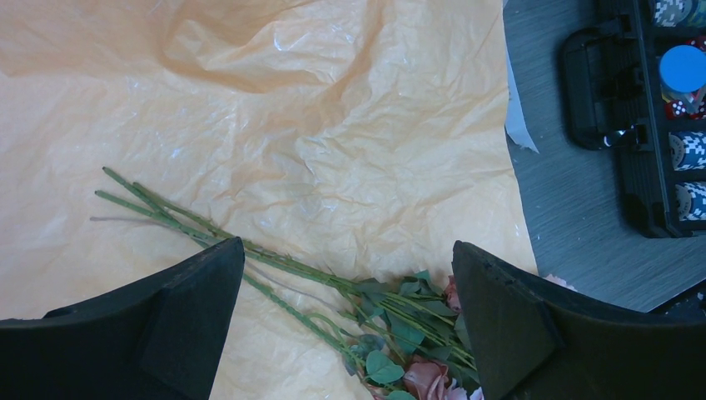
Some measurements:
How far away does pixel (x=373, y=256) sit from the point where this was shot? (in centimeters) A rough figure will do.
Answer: 35 cm
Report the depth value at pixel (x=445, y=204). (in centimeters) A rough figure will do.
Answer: 37 cm
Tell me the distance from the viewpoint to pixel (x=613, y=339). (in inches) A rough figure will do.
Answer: 2 in
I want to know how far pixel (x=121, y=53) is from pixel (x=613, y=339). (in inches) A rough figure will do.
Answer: 15 in
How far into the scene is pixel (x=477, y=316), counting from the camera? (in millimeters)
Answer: 119 mm
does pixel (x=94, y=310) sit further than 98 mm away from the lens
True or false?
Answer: false
